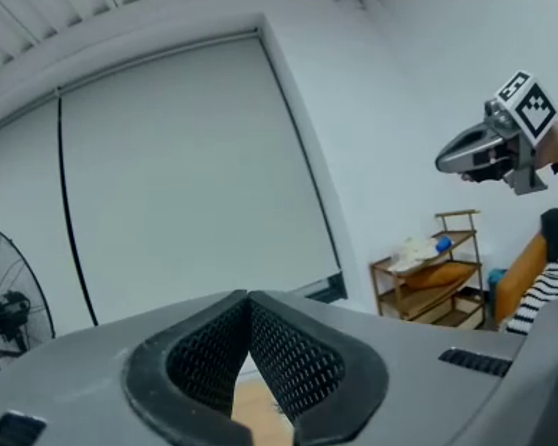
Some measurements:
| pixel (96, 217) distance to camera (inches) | 45.0 |
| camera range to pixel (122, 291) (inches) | 47.2 |
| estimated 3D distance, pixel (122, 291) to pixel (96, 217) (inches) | 20.8 |
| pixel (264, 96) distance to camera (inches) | 54.1 |
